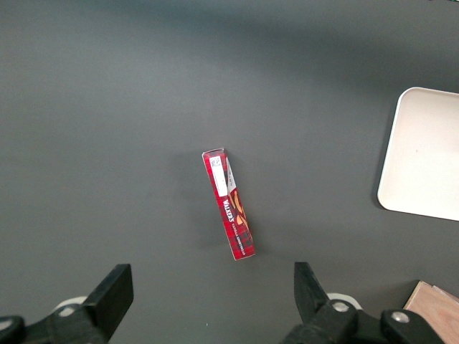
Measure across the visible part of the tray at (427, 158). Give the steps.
Real span ≈ 26.7 cm
Edges: (416, 214), (435, 90)
Span in the image = √((435 − 416)² + (214 − 90)²) = 125 px
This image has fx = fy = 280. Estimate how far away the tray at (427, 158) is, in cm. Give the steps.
Distance from the camera = focal length × real span ÷ span in the image = 280 × 26.7 ÷ 125 = 59.8 cm
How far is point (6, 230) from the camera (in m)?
0.62
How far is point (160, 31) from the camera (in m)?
0.57
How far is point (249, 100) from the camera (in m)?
0.59
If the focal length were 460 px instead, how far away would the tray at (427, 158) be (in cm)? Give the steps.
Distance from the camera = focal length × real span ÷ span in the image = 460 × 26.7 ÷ 125 = 98.3 cm
